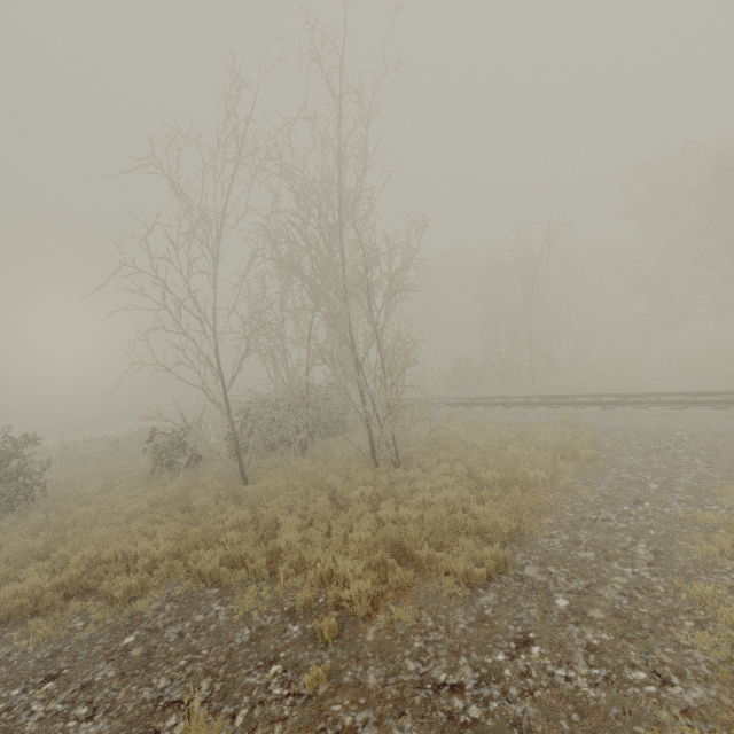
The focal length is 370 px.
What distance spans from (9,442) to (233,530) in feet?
41.7

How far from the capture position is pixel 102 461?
22031 millimetres

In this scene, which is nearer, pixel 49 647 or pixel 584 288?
pixel 49 647

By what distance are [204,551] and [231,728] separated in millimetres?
4692

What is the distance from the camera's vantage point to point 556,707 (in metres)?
3.99

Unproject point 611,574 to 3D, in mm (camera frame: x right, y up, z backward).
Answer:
(3946, -3336, -5914)

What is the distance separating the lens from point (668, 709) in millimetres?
3791

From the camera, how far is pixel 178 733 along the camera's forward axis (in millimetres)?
4398

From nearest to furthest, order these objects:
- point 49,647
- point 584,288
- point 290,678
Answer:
point 290,678 → point 49,647 → point 584,288

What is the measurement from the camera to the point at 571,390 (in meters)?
19.8

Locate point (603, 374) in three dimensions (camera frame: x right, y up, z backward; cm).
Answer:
(1525, -48, -2362)

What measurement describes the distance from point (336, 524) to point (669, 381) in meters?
21.5

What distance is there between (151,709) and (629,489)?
32.6ft

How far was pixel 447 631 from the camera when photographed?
17.3 ft

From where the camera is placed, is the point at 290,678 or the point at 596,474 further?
the point at 596,474

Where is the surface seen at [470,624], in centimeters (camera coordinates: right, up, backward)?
(151, -375, -534)

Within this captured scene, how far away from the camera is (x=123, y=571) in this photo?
27.7ft

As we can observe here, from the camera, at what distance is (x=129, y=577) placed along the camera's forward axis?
25.2 ft

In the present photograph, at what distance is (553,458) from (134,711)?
11.3 meters

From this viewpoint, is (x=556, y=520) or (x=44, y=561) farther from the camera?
(x=44, y=561)

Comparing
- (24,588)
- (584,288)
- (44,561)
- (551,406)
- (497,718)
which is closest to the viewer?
(497,718)

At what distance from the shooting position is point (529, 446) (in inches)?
483
